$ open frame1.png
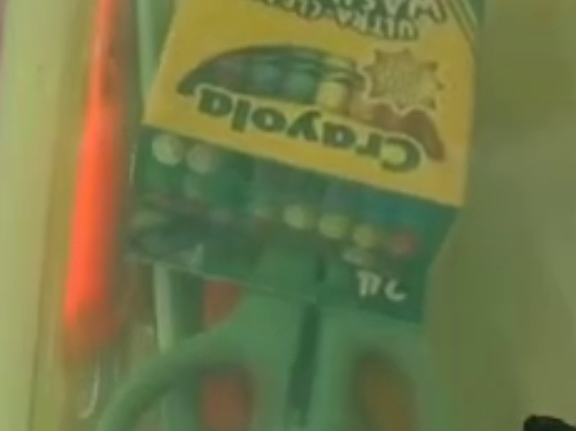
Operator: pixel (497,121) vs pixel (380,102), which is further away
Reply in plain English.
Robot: Ranking pixel (497,121) and pixel (380,102) by depth, the farther comes out as pixel (497,121).
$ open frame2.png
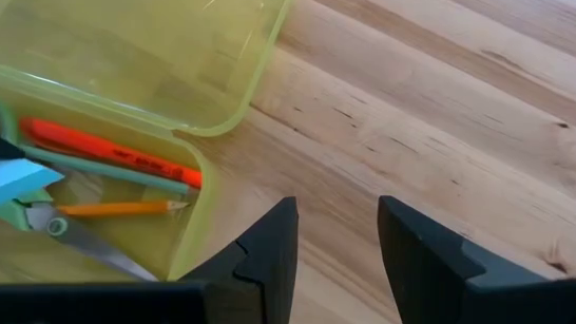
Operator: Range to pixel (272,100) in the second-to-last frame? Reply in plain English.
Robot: The camera is separated from pixel (272,100) in the second-to-last frame by 185 mm.
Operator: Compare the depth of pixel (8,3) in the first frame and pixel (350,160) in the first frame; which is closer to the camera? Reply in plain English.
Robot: Of pixel (8,3) in the first frame and pixel (350,160) in the first frame, the shallower in depth is pixel (350,160) in the first frame.
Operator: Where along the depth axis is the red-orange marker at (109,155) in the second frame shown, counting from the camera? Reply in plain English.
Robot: From the lens, the red-orange marker at (109,155) in the second frame shown is about 239 mm away.
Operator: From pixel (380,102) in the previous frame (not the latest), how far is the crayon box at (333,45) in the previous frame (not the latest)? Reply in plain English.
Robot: Between pixel (380,102) in the previous frame (not the latest) and the crayon box at (333,45) in the previous frame (not the latest), the distance is 18 mm.
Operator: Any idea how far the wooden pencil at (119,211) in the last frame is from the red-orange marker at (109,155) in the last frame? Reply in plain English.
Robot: Measured point to point, the wooden pencil at (119,211) in the last frame and the red-orange marker at (109,155) in the last frame are 39 mm apart.
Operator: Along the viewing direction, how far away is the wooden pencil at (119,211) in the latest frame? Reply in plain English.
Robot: The picture puts the wooden pencil at (119,211) in the latest frame at a depth of 234 mm.
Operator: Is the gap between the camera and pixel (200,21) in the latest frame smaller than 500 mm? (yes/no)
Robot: yes
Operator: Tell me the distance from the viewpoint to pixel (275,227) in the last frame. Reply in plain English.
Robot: Relative to the camera, pixel (275,227) in the last frame sits at a depth of 82 mm.
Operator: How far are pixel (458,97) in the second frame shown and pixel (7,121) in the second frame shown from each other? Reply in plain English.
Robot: Between pixel (458,97) in the second frame shown and pixel (7,121) in the second frame shown, the distance is 305 mm.
